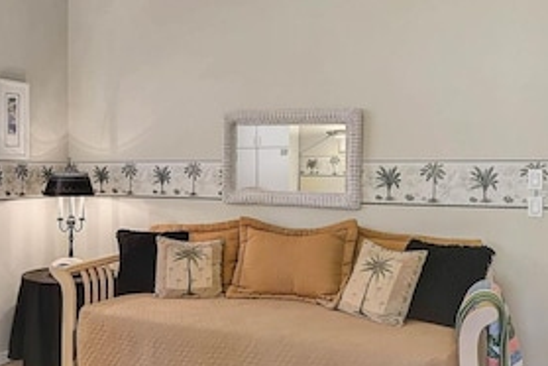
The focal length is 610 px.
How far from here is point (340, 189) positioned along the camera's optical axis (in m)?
3.86

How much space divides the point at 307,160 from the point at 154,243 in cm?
111

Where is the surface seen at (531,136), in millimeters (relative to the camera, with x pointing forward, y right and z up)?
(3510, 1398, 257)

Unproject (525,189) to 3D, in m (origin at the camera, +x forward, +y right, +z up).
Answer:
(3.51, 1.37, -0.04)

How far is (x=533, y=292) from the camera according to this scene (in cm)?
351

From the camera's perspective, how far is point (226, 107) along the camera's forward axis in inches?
162

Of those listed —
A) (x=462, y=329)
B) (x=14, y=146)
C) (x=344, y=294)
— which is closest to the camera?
(x=462, y=329)

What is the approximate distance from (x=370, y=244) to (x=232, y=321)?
91cm

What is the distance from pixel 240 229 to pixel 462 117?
1.48 meters

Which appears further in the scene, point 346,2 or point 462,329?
point 346,2

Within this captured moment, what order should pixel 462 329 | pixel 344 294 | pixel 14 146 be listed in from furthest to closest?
pixel 14 146
pixel 344 294
pixel 462 329

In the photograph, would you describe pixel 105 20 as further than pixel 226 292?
Yes

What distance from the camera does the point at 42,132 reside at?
4236mm

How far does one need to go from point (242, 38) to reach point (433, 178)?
153 cm

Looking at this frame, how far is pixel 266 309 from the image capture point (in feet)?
10.8

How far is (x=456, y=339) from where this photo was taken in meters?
2.83

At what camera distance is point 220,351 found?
9.76 feet

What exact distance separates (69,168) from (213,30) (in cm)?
153

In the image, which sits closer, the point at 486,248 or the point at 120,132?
the point at 486,248

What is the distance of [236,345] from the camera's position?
2.95 metres

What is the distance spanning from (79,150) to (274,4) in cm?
182

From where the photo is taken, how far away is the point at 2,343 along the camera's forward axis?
12.8 ft

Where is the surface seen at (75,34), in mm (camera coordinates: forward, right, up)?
(4494, -1525, 1133)
